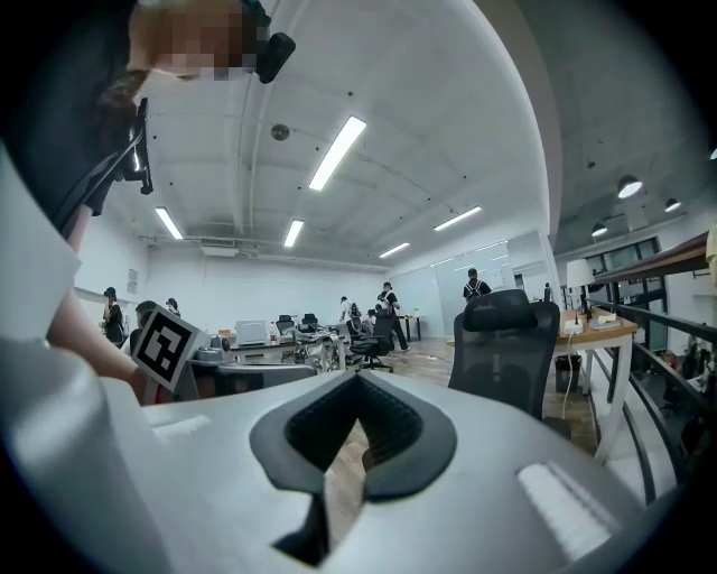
At which pixel can you see a chair, and how far away, in cm?
509,348, 52cm
Tell me the distance from the viewpoint to the spot at 348,309. Answer in a sentence.
The camera sees the spot at 348,309 at a depth of 467cm.
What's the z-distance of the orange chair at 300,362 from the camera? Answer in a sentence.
I can't find the orange chair in this picture.
How far back from the lens is the spot at 272,262? Answer in a sentence.
The spot at 272,262 has a depth from the camera of 455cm.
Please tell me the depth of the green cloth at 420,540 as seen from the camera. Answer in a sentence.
I can't answer that: there isn't a green cloth in the photo.
